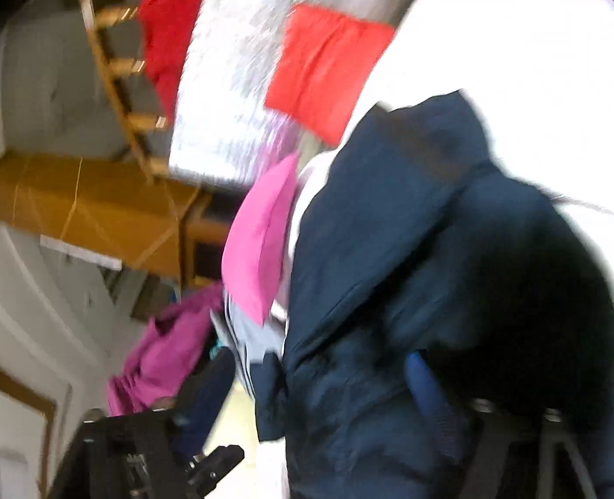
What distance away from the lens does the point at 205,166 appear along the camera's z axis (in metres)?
1.009

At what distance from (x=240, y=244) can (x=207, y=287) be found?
569mm

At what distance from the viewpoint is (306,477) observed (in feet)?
0.780

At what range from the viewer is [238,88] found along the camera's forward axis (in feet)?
2.608

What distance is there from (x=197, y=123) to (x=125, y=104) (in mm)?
426

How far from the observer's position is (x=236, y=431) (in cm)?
66.5

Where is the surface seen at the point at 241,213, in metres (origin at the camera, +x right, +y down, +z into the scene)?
(-0.171, -0.094, 0.679)

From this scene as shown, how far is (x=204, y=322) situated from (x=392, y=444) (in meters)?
0.839

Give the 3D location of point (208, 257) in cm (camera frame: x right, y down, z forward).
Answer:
(-42.3, 2.8, 109.7)

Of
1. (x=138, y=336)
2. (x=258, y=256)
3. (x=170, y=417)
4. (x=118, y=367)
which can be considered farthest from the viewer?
(x=138, y=336)

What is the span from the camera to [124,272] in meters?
3.855

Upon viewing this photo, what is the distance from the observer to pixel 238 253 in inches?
25.20

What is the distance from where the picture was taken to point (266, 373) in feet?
1.413

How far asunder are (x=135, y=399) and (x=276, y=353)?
70.5 centimetres

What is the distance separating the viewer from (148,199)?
100.6 cm

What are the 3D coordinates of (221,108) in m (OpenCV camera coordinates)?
(-0.312, -0.518, 0.845)

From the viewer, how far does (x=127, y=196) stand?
97.8 centimetres

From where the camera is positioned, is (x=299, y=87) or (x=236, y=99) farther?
(x=236, y=99)

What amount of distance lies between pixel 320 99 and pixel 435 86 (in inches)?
19.75

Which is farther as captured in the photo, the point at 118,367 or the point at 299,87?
the point at 118,367

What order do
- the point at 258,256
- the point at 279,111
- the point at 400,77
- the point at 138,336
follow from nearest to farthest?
1. the point at 400,77
2. the point at 258,256
3. the point at 279,111
4. the point at 138,336

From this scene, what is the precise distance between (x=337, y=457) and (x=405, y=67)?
0.507 meters

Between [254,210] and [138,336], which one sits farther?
[138,336]
